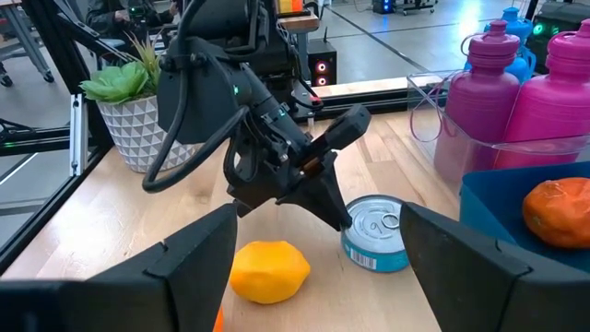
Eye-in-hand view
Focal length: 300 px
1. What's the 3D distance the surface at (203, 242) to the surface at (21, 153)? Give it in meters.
~0.761 meters
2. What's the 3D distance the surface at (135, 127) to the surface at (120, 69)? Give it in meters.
~0.093 meters
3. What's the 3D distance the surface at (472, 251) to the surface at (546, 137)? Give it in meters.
~0.342 meters
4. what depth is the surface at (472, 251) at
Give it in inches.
~2.7 inches
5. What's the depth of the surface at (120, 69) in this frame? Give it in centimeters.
~45.5 centimeters
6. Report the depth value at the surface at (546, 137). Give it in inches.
~12.5 inches
